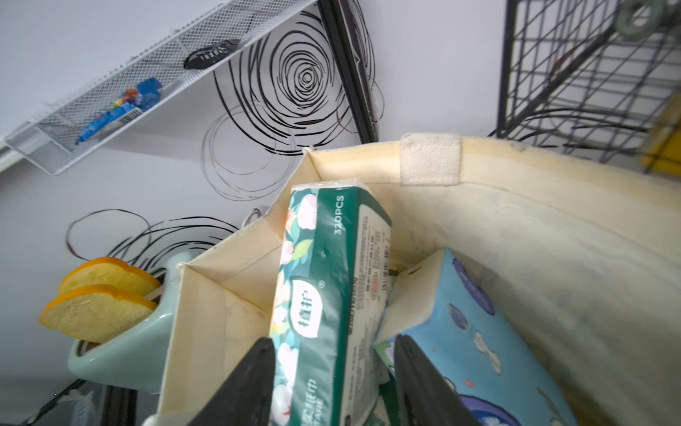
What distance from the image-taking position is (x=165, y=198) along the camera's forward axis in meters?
0.471

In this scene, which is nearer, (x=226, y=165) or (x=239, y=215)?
(x=226, y=165)

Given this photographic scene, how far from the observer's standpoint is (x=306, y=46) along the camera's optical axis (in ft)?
1.548

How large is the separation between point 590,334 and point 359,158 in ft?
0.583

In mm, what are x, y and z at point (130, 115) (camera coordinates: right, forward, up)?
(-267, 312, 118)

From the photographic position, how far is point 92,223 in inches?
16.85

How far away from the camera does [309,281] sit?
140 mm

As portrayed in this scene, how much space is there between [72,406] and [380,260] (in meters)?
0.760

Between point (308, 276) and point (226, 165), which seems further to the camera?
point (226, 165)

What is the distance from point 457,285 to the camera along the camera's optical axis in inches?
6.79

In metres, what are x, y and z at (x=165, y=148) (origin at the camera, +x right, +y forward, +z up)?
(-0.305, 0.433, 0.109)

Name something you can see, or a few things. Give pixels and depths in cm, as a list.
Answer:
- dark green tissue pack [332, 276]: 13.6 cm
- blue pack [460, 323]: 14.8 cm

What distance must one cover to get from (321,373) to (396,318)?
0.062m

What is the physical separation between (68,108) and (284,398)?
1.368ft

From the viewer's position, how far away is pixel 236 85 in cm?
44.4

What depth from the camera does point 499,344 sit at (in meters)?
0.157

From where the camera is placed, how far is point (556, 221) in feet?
0.423

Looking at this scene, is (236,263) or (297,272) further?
(236,263)
